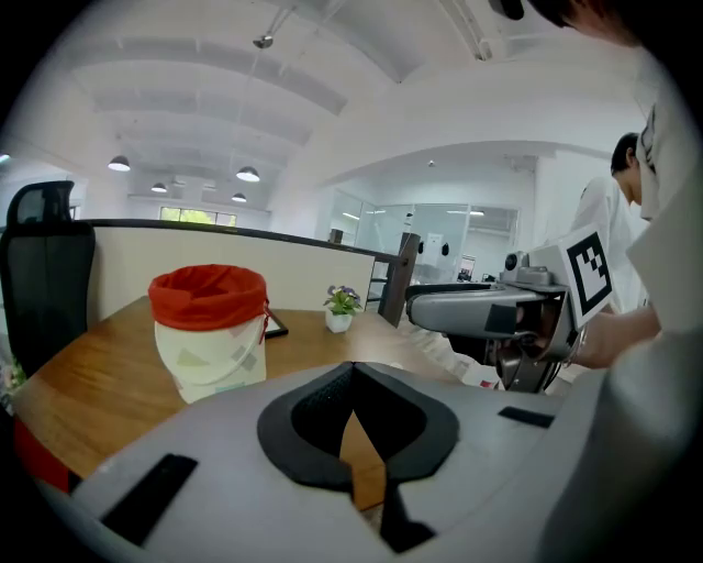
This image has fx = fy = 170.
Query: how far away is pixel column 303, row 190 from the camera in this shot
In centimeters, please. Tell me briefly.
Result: Approximately 352.2 centimetres.
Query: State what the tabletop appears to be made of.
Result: The tabletop appears to be made of wood.
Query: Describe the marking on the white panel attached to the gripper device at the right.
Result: A black-and-white square marker pattern
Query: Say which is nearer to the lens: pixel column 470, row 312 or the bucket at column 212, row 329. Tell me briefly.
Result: Pixel column 470, row 312, I think.
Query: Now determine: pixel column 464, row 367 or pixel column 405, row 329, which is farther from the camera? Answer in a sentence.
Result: Pixel column 405, row 329 sits farther back.
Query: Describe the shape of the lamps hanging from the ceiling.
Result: The hanging lamps are dome-shaped.
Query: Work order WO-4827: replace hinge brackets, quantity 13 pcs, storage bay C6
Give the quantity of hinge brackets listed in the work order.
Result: 13 pcs
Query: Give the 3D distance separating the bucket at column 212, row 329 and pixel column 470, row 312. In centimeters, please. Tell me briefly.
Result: 26.2 centimetres
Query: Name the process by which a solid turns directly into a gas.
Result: The process by which a solid turns directly into a gas is called sublimation.
